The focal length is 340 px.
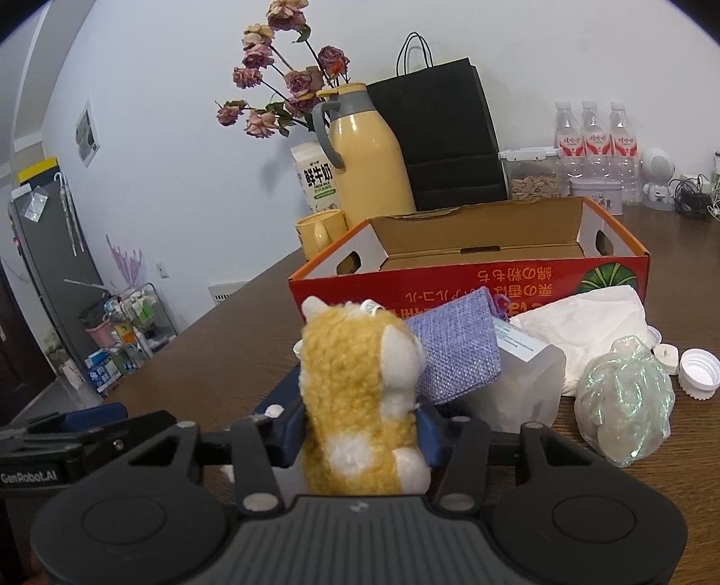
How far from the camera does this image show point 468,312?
175 mm

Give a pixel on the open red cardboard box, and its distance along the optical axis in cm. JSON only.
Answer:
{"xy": [495, 279], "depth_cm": 24.4}

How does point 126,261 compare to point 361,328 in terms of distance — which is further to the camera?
point 126,261

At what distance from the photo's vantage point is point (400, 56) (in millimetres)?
637

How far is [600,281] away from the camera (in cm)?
20.9

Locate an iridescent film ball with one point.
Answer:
(626,401)

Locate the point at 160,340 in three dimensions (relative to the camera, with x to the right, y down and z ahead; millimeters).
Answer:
(-1169, 255, 1704)

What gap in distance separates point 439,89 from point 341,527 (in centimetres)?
69.6

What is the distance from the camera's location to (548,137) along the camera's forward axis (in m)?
0.589

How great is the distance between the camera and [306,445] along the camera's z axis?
0.112 metres

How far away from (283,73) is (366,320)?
942 millimetres

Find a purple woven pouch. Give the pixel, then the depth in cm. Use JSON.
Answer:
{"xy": [455, 355], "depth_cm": 14.8}

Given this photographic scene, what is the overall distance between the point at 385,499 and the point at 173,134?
143.1 centimetres

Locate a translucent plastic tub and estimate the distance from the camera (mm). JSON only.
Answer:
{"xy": [518, 392], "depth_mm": 143}

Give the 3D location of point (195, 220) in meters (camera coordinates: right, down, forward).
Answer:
(-0.667, -0.305, 1.234)

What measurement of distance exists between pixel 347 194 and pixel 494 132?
341 mm

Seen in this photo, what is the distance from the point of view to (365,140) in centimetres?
55.3

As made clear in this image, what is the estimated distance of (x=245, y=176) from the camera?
3.335 ft

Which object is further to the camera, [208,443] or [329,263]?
[329,263]

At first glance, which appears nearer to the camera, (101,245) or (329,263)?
(329,263)

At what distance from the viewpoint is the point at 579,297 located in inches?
8.32
